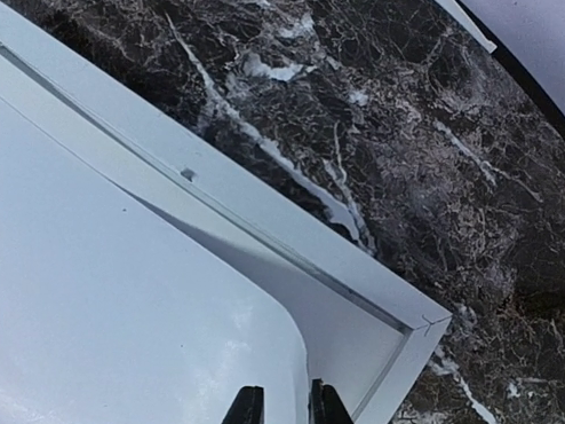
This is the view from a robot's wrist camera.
**Question:** distance camera pixel (142, 172)
(in millimeters) Tell me briefly.
**Answer:** Estimated at 144 mm.

**Question:** Along the viewing direction, how far away is pixel (353, 402)? (in millimeters) Tell me briefly.
**Answer:** Estimated at 151 mm.

**Question:** Quick one: pixel (516, 246) nearer the lens than pixel (65, 170)? Return a boolean.
**Answer:** false

